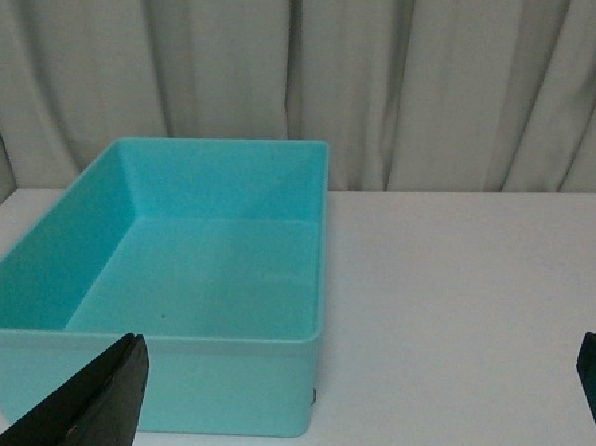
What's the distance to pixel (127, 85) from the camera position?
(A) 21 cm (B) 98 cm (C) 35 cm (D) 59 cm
(D)
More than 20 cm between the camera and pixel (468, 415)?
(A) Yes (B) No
(A)
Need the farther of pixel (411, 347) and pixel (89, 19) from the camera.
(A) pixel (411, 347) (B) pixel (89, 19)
(B)
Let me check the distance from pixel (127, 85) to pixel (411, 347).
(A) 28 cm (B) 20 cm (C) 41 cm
(C)
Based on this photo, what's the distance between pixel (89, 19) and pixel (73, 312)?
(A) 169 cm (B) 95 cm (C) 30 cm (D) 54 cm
(C)
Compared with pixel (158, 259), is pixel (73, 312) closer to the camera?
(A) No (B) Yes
(B)
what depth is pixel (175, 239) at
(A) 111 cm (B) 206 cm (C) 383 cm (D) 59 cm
(D)
